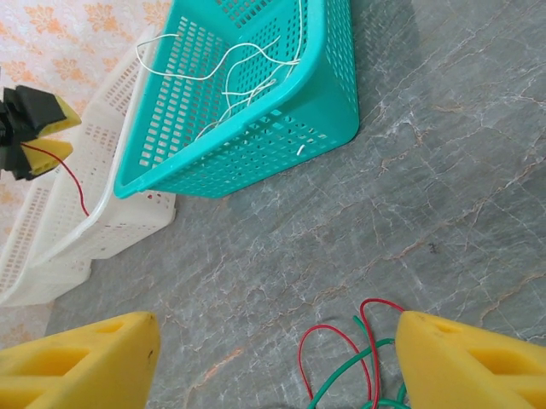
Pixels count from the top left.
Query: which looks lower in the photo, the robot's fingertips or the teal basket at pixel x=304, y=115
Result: the robot's fingertips
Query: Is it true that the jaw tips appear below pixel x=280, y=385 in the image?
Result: no
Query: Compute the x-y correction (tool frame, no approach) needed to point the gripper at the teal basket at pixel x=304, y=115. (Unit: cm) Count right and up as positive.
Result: 1.9, 2.6
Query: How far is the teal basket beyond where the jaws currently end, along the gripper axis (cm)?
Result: 16.3
